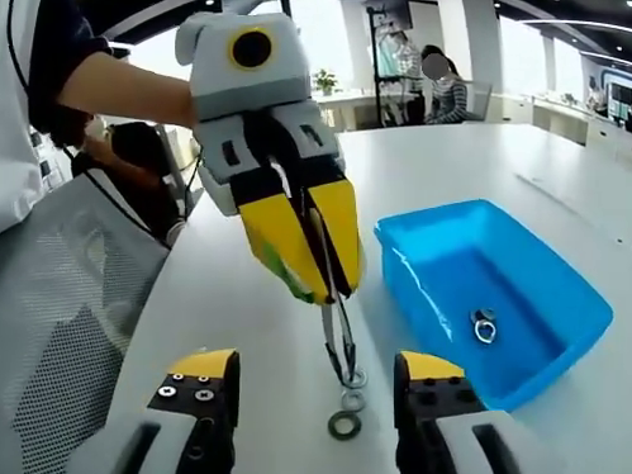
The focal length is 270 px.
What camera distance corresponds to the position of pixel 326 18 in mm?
3091

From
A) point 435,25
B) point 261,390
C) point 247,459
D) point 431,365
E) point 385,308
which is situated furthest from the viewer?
point 435,25

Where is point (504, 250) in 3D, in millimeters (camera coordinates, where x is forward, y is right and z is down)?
(197, 169, 12)

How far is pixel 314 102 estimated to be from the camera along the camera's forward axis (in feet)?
0.54

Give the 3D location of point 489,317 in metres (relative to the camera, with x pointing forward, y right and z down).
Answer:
(0.163, 0.129, 0.060)

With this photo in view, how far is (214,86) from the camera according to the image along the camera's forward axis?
5.23 inches

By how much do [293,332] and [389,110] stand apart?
2.35 metres

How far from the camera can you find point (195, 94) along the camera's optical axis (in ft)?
0.43

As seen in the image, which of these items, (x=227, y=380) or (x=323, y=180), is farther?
(x=323, y=180)

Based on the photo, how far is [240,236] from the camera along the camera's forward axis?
1.085 ft

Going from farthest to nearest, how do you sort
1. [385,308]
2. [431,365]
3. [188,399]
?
1. [385,308]
2. [431,365]
3. [188,399]

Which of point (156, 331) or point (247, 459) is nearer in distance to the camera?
point (247, 459)

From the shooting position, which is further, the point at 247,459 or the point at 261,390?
the point at 261,390

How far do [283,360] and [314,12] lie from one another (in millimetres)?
4540

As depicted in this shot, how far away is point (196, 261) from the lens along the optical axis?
0.970 feet

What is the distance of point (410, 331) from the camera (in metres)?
0.18

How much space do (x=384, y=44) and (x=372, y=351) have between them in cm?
204.9

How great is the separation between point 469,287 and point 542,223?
0.586 ft

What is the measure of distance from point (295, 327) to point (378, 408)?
9.0 cm

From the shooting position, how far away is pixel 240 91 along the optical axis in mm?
141

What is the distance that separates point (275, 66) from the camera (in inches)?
5.41

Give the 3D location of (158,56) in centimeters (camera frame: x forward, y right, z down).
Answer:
(306.5, -258.1, -294.0)

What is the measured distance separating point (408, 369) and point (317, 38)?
437.3cm
